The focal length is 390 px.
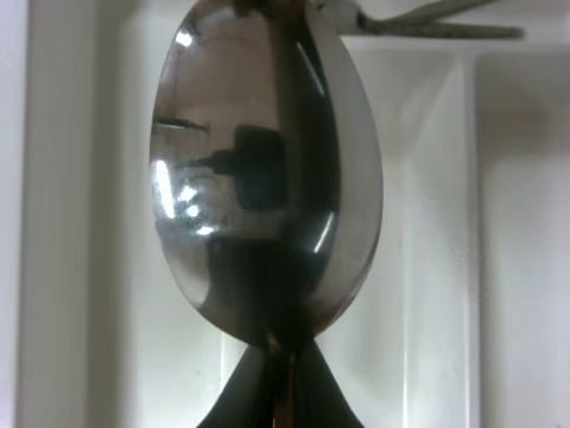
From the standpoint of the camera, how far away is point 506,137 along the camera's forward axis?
232mm

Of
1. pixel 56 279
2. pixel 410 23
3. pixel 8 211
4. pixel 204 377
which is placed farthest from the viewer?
pixel 410 23

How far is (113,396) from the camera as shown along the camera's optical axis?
0.208m

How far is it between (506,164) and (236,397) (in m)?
0.228

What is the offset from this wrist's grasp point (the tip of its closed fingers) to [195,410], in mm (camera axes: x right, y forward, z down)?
(-48, 117, 74)

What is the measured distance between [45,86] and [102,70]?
4.2 centimetres

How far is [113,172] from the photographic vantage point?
215mm

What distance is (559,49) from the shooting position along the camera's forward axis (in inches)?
7.51

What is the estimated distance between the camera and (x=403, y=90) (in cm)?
21.4

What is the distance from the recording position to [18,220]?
166 mm

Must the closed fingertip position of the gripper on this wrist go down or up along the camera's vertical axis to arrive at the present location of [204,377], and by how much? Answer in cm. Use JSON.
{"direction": "down", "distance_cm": 5.6}

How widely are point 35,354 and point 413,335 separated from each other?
0.628 ft

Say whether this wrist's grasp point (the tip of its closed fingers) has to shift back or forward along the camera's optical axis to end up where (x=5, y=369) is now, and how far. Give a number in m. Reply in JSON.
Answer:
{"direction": "forward", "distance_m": 0.064}

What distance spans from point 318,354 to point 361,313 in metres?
0.149

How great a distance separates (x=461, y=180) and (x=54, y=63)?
207mm

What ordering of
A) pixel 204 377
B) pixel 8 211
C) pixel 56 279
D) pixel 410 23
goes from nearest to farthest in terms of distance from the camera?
pixel 8 211 < pixel 56 279 < pixel 204 377 < pixel 410 23

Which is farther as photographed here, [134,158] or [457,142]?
[134,158]

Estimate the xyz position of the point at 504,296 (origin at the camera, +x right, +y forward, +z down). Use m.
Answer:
(0.130, 0.229, 0.049)

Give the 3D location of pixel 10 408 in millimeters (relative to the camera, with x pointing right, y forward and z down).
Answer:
(-115, 158, 81)

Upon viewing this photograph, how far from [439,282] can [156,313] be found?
15.2 cm

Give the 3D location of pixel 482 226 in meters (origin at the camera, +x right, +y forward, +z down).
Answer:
(0.118, 0.230, 0.007)

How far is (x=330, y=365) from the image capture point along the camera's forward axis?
220 millimetres

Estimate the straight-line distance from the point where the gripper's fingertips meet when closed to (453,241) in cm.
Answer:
12.5

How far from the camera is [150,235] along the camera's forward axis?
0.215 meters

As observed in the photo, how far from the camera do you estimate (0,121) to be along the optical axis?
16.8 centimetres

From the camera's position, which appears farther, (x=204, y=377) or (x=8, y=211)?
(x=204, y=377)
